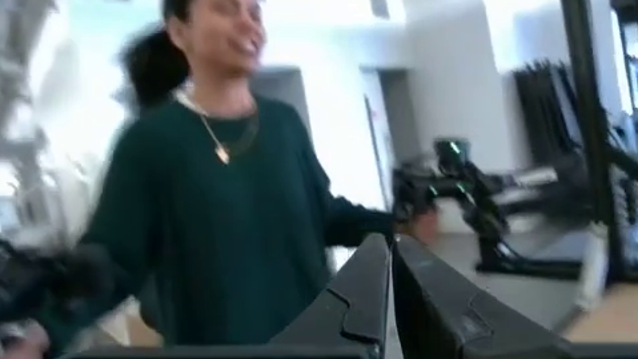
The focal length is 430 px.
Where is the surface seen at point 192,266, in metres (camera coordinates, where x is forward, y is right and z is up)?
(0.710, -0.200, -0.140)

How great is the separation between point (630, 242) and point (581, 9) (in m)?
0.435

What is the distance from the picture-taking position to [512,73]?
4151mm

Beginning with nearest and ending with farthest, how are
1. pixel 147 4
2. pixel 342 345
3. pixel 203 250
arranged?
pixel 342 345 → pixel 203 250 → pixel 147 4

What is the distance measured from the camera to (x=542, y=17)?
4362 mm

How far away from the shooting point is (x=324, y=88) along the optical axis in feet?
14.386

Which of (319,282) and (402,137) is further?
(402,137)

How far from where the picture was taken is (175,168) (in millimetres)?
711

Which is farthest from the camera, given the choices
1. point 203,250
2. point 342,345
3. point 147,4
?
point 147,4

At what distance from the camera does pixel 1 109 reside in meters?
4.024

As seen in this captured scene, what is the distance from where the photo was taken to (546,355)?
4.0 centimetres

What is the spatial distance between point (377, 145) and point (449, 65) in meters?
1.117

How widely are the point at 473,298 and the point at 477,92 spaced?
4.549 meters

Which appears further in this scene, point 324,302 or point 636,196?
point 636,196

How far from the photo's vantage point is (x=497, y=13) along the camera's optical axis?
4149 mm

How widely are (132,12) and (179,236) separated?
11.676ft

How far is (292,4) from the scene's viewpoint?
4.281 m

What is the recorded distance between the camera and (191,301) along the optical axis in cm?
71.1

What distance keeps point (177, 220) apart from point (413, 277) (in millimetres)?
673

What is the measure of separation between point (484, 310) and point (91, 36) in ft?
13.205

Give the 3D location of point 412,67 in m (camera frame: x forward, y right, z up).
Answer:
(4.789, 1.040, 1.249)

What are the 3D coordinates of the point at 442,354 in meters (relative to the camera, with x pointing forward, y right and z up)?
(0.067, 0.020, -0.028)

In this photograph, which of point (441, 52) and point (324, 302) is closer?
point (324, 302)
